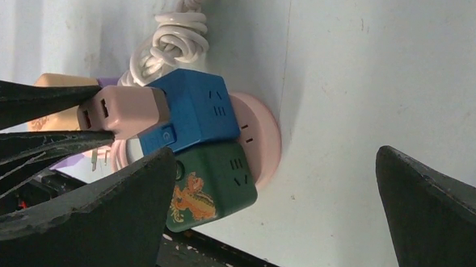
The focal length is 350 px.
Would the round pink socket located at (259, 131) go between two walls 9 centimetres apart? yes
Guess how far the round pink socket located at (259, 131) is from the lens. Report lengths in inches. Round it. It's 12 inches away.
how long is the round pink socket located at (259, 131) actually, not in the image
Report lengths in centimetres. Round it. Roughly 8 centimetres at its longest.
